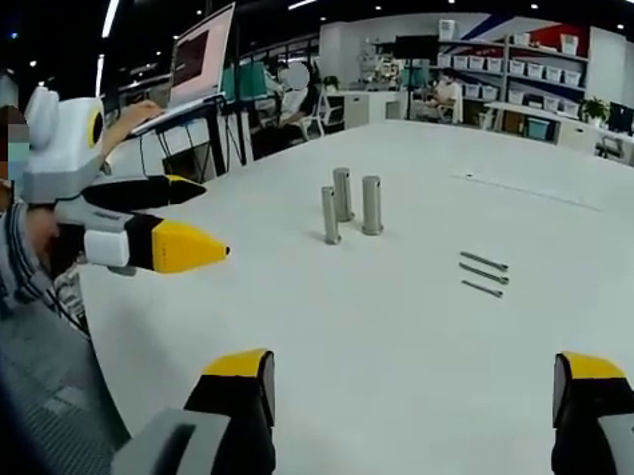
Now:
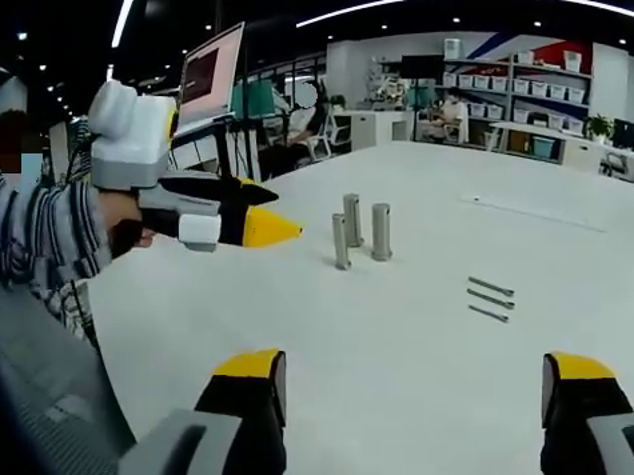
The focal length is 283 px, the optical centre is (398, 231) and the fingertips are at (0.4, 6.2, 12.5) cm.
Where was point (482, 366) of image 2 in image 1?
[476, 343]
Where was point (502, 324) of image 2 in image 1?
[496, 300]
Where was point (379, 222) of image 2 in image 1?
[370, 195]
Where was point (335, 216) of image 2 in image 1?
[324, 189]
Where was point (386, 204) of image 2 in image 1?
[376, 177]
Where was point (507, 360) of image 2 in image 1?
[502, 339]
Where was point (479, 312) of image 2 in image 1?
[472, 287]
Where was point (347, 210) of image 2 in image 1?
[337, 183]
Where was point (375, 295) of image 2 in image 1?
[365, 270]
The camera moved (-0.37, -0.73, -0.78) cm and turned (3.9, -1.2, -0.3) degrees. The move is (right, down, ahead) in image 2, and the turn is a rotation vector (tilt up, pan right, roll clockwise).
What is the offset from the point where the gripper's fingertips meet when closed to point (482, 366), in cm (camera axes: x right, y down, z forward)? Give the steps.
Match in image 1: (476, 343)
Lens distortion: too large to triangulate
Depth ≈ 19.3 cm
Right of the camera ≈ 6.4 cm
Down from the camera ≈ 10.4 cm
From the fingertips = (right, down, depth) − fingertips = (6.4, 10.4, 19.3) − (0.4, 6.2, 12.5) = (6.0, 4.2, 6.8) cm
Between the fingers? no
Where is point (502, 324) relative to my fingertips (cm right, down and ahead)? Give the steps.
Match in image 1: (496, 300)
Lens distortion: small
With the camera's turn undone = (496, 300) rotated by (-3.9, 1.2, 0.3) degrees = (504, 322)
Disparity in x = 504 − 502 = 2 px, too small to triangulate
Depth ≈ 23.3 cm
Right of the camera ≈ 9.3 cm
Down from the camera ≈ 8.5 cm
From the fingertips = (right, down, depth) − fingertips = (9.3, 8.5, 23.3) − (0.4, 6.2, 12.5) = (8.9, 2.3, 10.8) cm
Between the fingers? no
